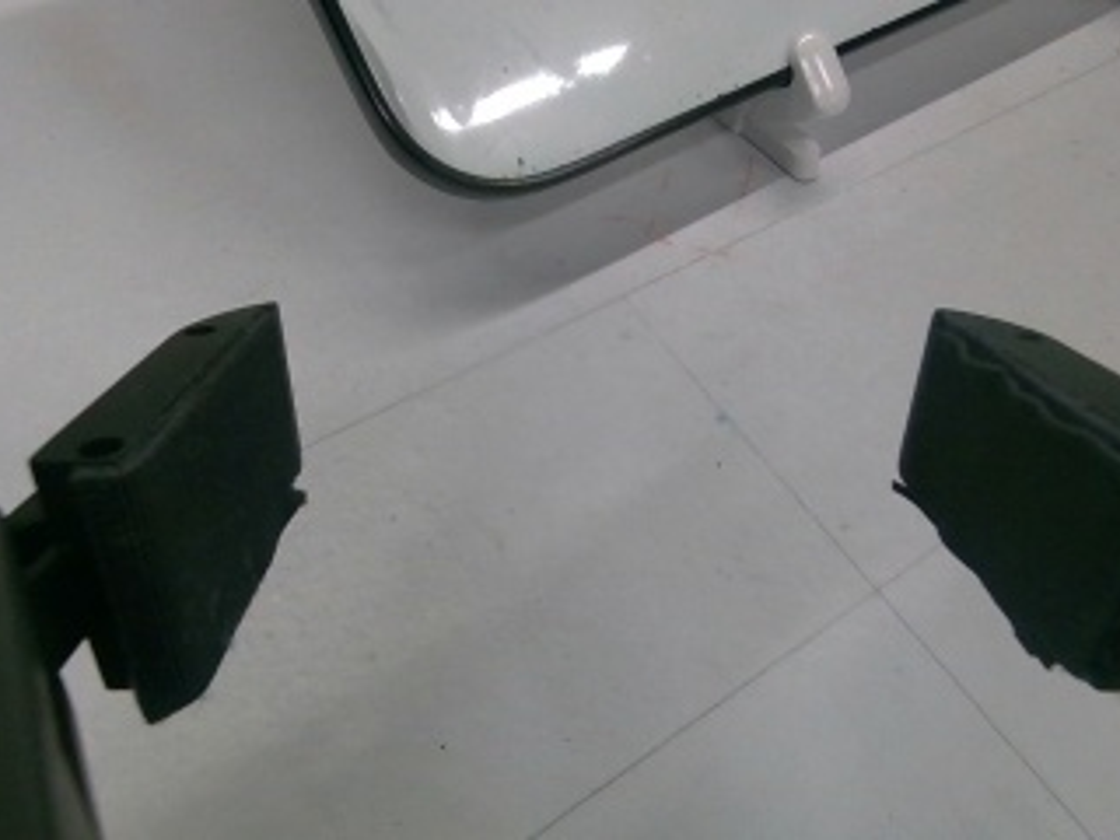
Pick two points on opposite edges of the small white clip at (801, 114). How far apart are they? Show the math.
Actual span ≈ 3.1 cm
Edge pixels: (764, 152), (841, 75)
Span in the image = √((841 - 764)² + (152 - 75)²) = 109 px
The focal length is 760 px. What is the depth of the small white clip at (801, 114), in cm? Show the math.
Depth = focal length × actual span / span in the image = 760 × 3.1 / 109 = 21.6 cm
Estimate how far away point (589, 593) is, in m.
0.157
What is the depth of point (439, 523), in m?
0.164
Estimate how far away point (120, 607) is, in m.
0.069
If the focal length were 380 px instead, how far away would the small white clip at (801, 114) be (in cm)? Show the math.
Depth = focal length × actual span / span in the image = 380 × 3.1 / 109 = 10.8 cm
